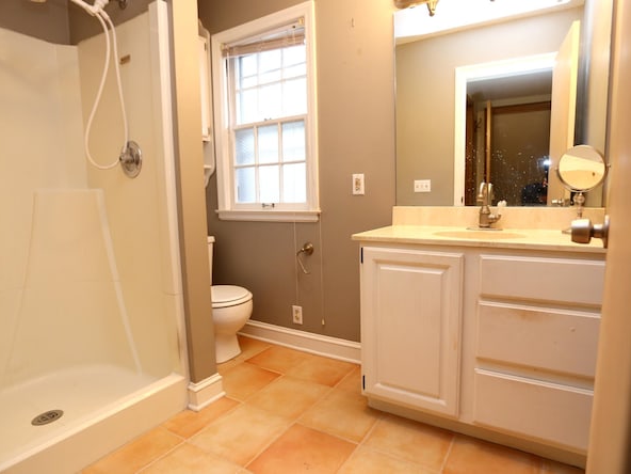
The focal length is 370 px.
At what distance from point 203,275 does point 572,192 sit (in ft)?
5.83

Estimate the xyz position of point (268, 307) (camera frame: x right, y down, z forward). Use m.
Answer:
(-0.34, 0.51, 2.63)

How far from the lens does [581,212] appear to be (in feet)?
5.24

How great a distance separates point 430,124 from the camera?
1955 millimetres

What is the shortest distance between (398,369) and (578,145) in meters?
1.23

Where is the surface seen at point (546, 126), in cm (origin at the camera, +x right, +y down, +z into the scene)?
(107, -51, 170)

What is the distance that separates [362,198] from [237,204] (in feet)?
3.34

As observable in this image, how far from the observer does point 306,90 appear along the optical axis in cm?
226

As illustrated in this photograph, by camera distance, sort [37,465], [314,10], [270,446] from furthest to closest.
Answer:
[314,10] > [270,446] > [37,465]

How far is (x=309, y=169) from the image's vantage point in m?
2.30

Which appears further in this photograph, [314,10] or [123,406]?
[314,10]

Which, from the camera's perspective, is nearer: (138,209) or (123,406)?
(123,406)

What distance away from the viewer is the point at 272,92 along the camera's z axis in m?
2.48

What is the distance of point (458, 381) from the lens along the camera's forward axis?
1.49 metres

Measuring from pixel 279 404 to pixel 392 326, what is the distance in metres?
0.74

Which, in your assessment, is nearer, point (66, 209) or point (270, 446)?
point (270, 446)

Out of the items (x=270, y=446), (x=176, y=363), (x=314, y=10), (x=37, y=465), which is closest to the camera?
(x=37, y=465)

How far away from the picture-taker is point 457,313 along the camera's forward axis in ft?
4.79

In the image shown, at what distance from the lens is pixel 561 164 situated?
1.51 m

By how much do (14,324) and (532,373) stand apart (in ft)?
7.93

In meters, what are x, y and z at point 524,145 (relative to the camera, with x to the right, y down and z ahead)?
(1.00, -0.43, 1.74)

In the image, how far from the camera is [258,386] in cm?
204

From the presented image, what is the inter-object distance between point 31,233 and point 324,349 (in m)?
1.79
